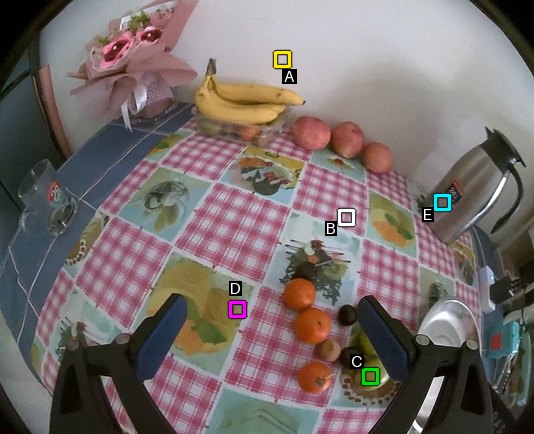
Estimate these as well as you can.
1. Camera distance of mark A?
30.8 cm
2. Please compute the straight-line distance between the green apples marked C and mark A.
54.3 cm
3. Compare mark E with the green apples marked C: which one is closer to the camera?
the green apples marked C
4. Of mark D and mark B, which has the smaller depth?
mark D
